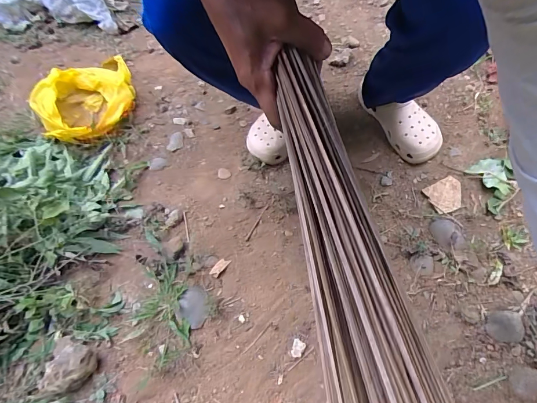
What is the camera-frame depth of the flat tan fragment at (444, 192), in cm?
63.2
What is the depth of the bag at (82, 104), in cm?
72.0
